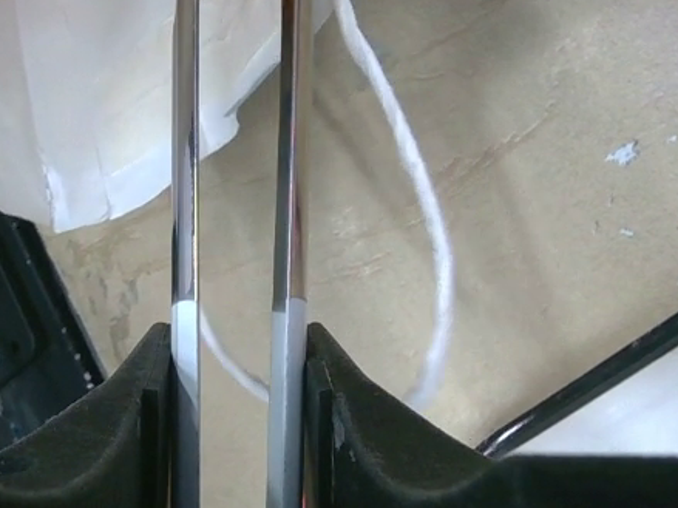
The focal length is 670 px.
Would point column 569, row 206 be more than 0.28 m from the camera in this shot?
no
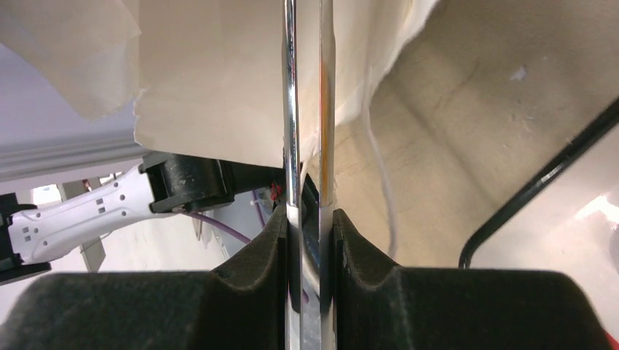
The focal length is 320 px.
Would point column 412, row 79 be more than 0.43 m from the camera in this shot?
no
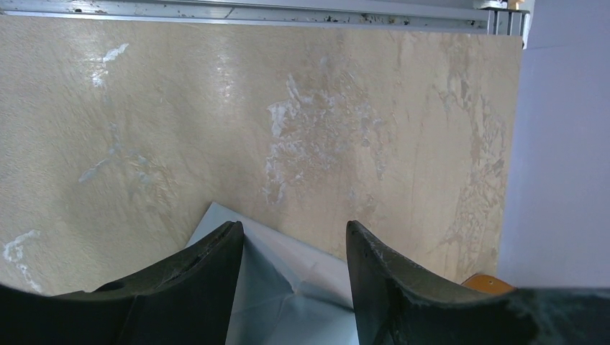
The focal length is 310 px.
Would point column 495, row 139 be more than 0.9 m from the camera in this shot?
no
